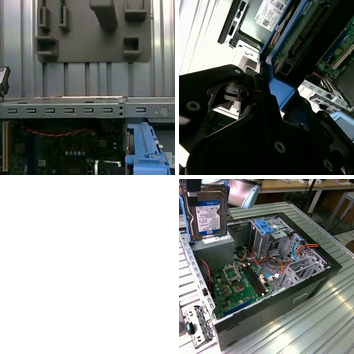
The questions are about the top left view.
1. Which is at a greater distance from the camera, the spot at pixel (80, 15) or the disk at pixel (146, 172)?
spot at pixel (80, 15)
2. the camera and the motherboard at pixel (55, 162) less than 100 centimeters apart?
Yes.
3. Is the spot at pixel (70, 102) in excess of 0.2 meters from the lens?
Yes.
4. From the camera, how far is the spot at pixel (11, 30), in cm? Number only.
49
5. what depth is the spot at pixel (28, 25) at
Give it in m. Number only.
0.48
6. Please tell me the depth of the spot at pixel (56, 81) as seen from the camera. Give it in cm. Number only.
47
